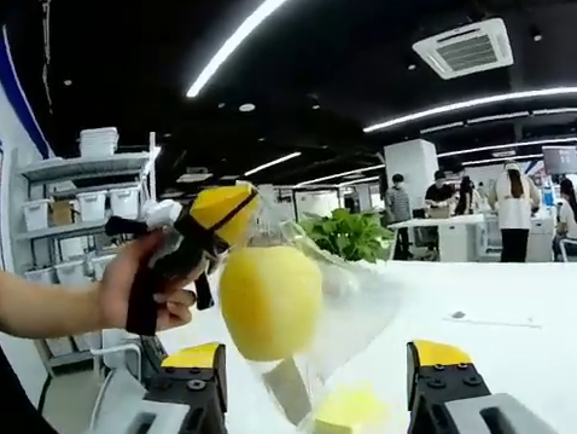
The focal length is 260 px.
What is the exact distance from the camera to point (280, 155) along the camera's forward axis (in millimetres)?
5637

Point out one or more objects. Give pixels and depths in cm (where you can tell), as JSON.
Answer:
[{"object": "rounded yellow silicone block", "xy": [270, 299], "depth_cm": 12.9}, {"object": "white table", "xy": [557, 347]}, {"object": "small yellow square block", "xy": [347, 414], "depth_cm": 26.4}]

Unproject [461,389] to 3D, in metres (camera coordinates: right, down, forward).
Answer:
(0.054, 0.056, 0.053)

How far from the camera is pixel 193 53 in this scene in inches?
85.30

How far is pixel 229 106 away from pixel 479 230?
152.10 inches

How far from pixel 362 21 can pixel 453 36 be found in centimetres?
85.9

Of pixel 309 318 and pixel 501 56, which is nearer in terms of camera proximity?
pixel 309 318

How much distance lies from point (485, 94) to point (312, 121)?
2.99 m

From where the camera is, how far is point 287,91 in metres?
3.23

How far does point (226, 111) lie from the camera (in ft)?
11.73

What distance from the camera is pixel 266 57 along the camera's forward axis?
2446 mm

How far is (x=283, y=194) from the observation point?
538.9 centimetres

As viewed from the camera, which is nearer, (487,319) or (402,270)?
(487,319)

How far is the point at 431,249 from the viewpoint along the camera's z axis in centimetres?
358.6

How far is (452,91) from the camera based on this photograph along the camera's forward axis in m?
2.89

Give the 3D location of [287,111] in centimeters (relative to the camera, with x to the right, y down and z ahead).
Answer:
(-4.0, -167.7, 382.3)

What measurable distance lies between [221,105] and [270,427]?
148.91 inches

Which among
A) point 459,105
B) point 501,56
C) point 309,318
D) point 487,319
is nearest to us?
point 309,318
